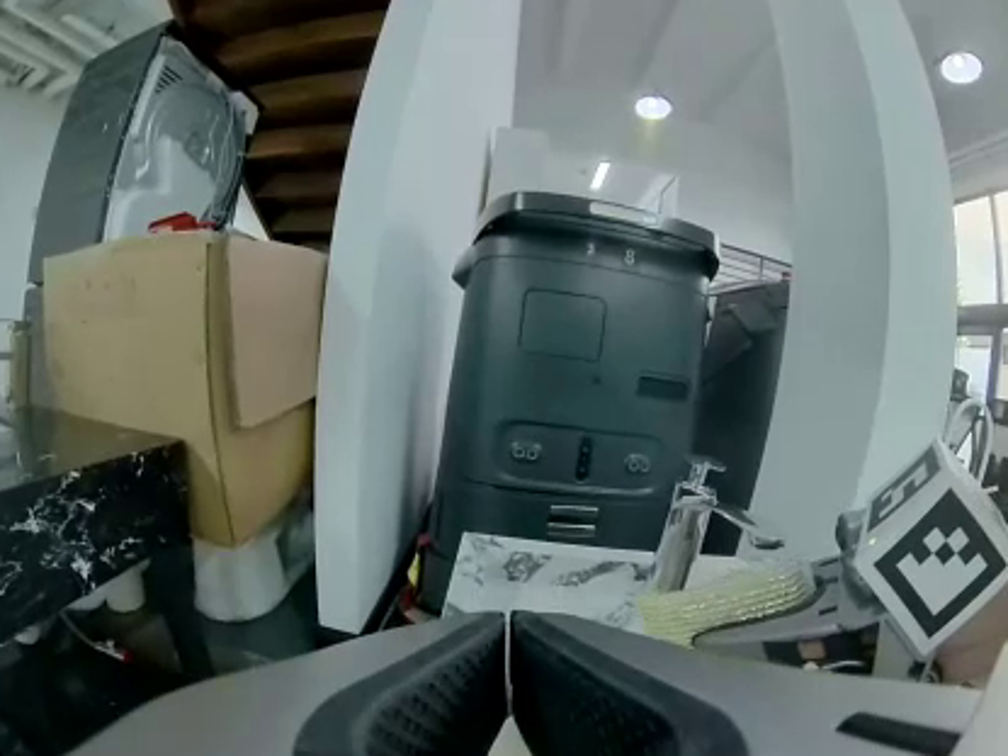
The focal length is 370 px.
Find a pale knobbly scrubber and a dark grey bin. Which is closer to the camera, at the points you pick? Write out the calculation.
Pale knobbly scrubber: at (725, 601), depth ≈ 21.6 cm
Dark grey bin: at (569, 402), depth ≈ 71.6 cm
Compare the depths: 21.6 < 71.6
Closer to the camera: pale knobbly scrubber
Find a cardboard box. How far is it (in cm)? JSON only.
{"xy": [180, 365], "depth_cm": 40.5}
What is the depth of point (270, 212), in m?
2.03
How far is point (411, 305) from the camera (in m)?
0.84
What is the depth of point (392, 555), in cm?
90.7
